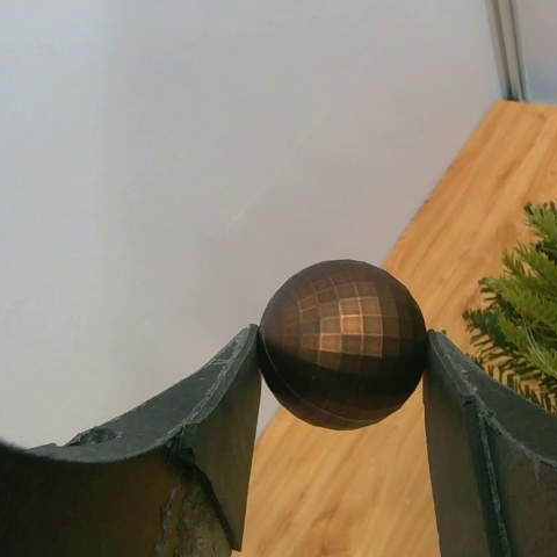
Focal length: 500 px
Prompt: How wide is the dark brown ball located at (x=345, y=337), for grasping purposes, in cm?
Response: 4.3

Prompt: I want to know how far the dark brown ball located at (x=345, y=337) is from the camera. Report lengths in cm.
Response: 12.3

